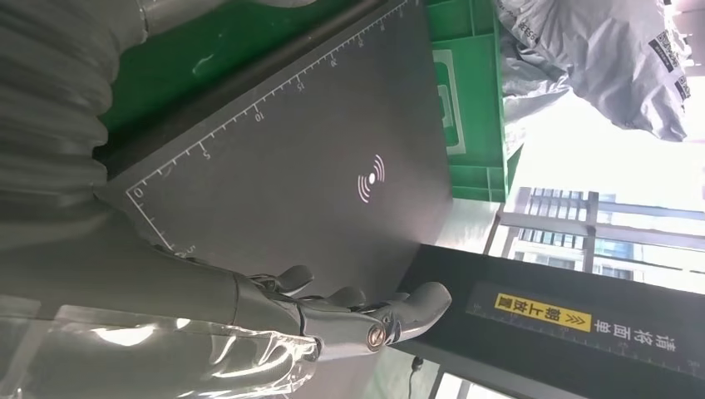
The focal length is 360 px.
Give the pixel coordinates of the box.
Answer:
(470, 100)

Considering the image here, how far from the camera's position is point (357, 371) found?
38.3 cm

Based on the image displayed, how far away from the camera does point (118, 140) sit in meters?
0.19

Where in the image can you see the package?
[607, 58]

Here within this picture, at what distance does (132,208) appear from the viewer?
0.17 meters

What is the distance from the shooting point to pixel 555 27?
1.342 feet
